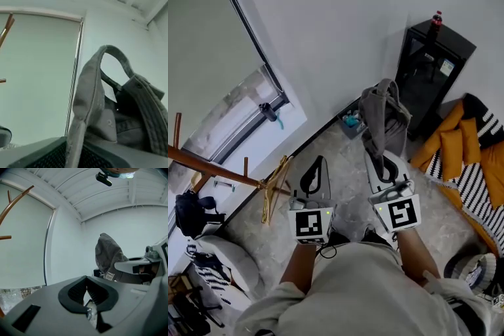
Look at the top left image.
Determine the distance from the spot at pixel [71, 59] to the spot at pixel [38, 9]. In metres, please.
0.929 m.
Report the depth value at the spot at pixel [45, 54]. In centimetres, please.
113.6 cm.
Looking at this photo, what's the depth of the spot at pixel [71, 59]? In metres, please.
1.189 m.
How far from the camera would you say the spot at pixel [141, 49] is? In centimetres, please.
123.7 cm.
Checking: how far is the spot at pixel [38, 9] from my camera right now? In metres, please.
1.248 m.
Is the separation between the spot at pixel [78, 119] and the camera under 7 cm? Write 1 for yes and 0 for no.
0
